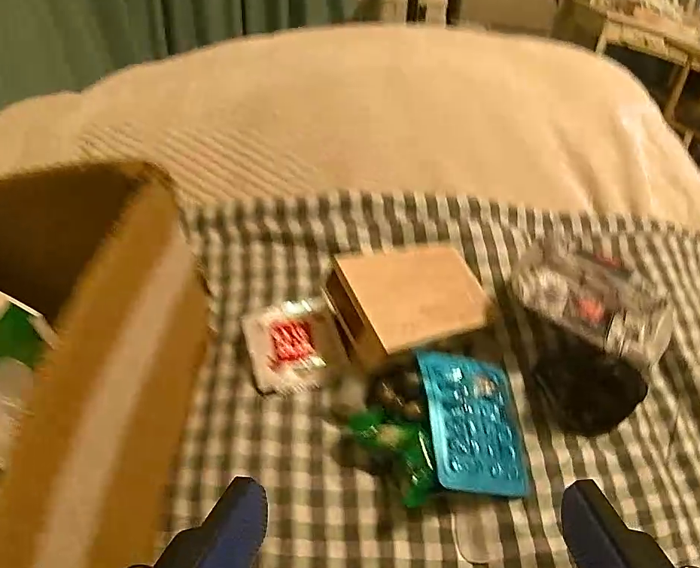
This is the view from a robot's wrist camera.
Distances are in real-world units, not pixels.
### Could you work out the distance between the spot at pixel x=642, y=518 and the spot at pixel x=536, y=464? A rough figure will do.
78 mm

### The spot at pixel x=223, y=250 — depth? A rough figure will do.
379 mm

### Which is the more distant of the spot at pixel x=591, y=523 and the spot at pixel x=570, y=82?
the spot at pixel x=570, y=82

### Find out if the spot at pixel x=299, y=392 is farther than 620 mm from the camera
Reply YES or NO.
NO

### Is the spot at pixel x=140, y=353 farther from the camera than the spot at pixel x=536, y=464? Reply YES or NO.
NO

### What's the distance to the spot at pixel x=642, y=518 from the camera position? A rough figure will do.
210 mm

